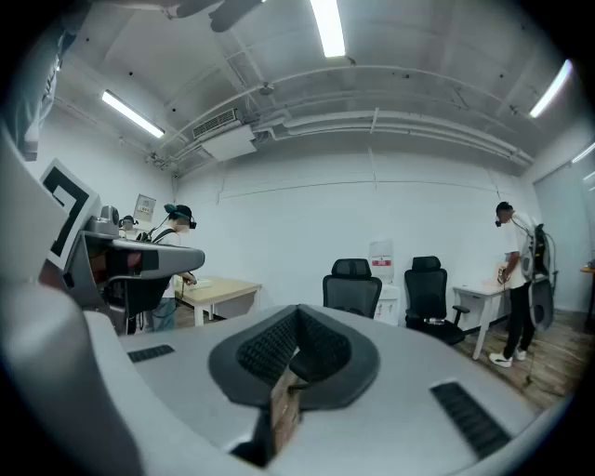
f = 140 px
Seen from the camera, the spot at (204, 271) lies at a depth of 7.0 feet.
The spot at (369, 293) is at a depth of 3.3 feet.
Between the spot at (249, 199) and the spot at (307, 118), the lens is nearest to the spot at (307, 118).
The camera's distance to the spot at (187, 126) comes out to 5.2 feet.
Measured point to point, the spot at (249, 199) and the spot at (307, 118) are 4.6 feet apart.
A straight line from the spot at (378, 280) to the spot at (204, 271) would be 8.3 feet long.
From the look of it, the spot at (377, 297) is 3.2 feet from the camera.
